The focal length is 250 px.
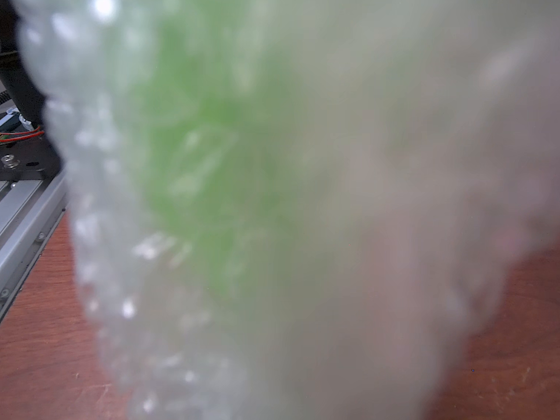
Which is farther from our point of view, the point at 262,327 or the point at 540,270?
the point at 540,270

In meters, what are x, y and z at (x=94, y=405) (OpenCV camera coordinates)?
(-0.086, 0.084, 0.106)

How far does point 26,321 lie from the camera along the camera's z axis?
12.8cm

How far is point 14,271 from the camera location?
0.151 m

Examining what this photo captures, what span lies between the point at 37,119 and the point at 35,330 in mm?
231

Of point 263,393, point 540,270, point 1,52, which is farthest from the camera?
point 1,52

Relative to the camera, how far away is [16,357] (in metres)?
0.116

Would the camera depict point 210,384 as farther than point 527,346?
No

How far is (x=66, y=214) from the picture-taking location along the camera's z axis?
0.180 metres

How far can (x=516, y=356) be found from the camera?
0.135 meters

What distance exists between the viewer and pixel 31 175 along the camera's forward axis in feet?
0.658

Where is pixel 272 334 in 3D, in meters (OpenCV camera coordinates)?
(-0.004, 0.047, 0.101)

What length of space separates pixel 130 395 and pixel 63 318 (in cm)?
6.3

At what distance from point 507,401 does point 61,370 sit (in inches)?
8.35

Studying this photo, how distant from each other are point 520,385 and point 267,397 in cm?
12.1

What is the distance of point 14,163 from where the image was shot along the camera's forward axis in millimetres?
202

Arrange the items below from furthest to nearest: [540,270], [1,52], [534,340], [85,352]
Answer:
[1,52], [540,270], [534,340], [85,352]

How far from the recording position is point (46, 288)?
0.141 metres

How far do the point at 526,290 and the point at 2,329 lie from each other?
303mm

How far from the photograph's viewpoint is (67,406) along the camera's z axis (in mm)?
106

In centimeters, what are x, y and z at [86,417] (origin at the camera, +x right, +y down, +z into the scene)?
(-8.7, 8.7, 10.4)

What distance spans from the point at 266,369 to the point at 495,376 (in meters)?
0.113

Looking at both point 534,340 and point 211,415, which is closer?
point 211,415
